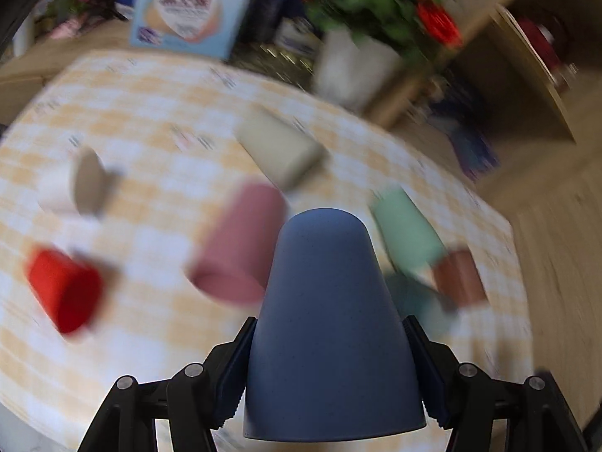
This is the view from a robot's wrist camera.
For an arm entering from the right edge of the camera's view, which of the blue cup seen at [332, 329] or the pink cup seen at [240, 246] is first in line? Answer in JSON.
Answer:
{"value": "the blue cup"}
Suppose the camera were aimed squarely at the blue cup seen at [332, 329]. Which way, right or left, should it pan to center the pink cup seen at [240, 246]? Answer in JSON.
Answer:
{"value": "left"}
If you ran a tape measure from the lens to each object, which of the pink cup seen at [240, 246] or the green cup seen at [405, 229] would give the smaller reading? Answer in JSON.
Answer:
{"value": "the pink cup"}
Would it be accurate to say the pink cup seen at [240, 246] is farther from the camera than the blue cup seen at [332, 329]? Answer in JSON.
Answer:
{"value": "yes"}
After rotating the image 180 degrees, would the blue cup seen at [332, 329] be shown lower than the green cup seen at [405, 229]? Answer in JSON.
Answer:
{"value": "no"}
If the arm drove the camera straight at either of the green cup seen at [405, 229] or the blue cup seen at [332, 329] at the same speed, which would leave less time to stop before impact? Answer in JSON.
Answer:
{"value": "the blue cup"}
